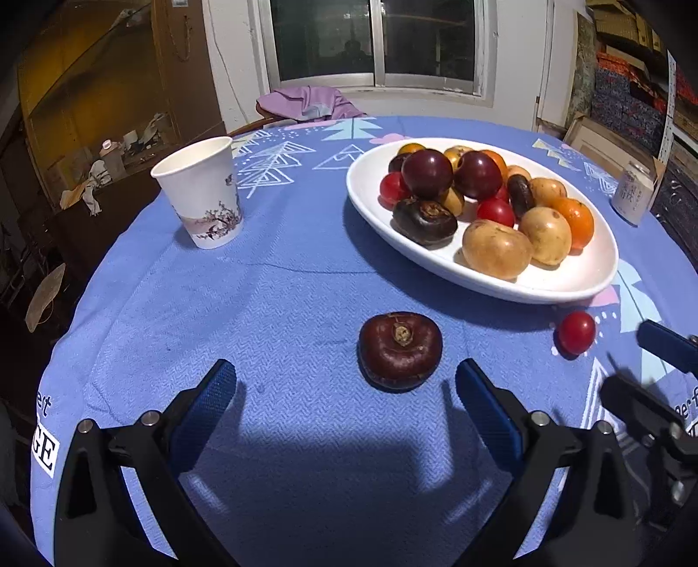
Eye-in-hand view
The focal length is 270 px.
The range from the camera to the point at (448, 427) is 11.0 cm.
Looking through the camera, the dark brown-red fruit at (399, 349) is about 11.9 cm away.
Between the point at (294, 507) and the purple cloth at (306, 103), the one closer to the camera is the point at (294, 507).
